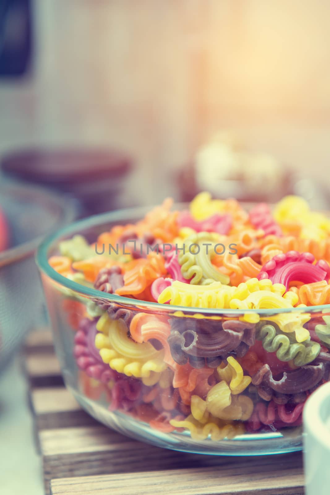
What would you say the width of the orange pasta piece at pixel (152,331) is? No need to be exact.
15 mm

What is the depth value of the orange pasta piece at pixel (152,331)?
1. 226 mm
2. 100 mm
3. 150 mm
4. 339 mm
4. 339 mm

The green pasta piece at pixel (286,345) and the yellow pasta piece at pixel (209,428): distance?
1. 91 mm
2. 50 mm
2. 50 mm

